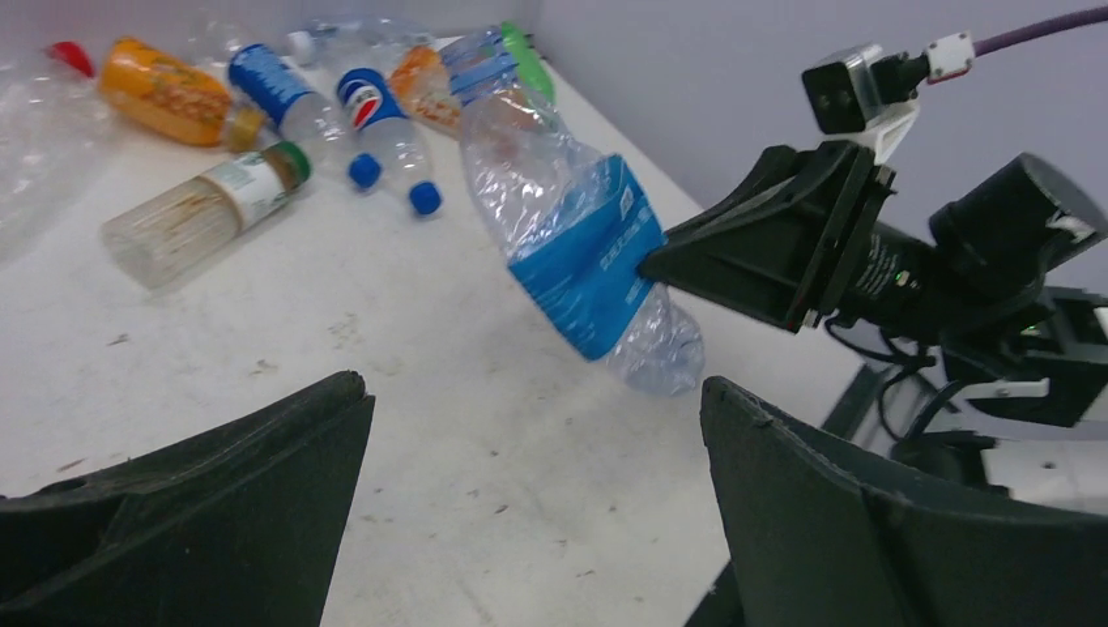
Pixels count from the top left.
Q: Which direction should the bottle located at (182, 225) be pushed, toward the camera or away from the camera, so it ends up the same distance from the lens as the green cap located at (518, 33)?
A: Away from the camera.
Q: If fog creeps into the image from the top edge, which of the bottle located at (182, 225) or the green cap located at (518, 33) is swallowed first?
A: The green cap.
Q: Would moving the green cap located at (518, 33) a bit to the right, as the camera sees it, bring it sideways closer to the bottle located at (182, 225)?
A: No.
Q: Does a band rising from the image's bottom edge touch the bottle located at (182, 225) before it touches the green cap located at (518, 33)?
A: Yes.
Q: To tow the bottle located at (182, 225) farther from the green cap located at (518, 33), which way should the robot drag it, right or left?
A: Left.
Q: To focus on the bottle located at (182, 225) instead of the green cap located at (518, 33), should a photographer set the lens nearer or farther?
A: Nearer.
